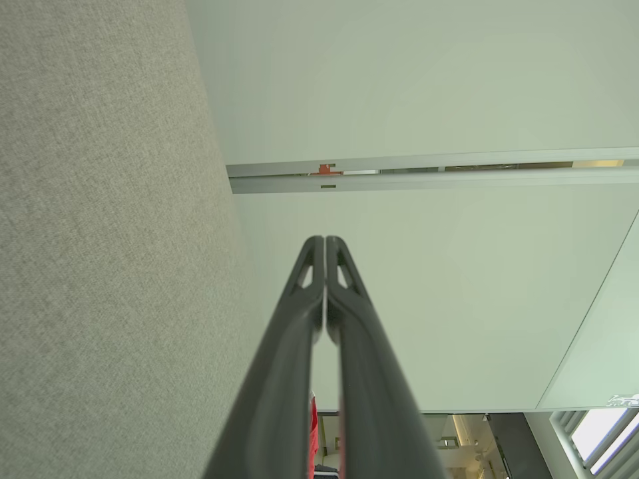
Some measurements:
Query: Which is the far one, the spot at <339, 42> or the spot at <183, 360>?
Result: spot at <339, 42>
Query: Range to the spot at <606, 360>? Report lengths in mm.
Result: 1096
Query: How distant is the spot at <437, 38> from the spot at <366, 222>? Report lengths in mm.
Result: 415
Query: The spot at <502, 96> is how far from the camera? Report lengths in mm.
Result: 637
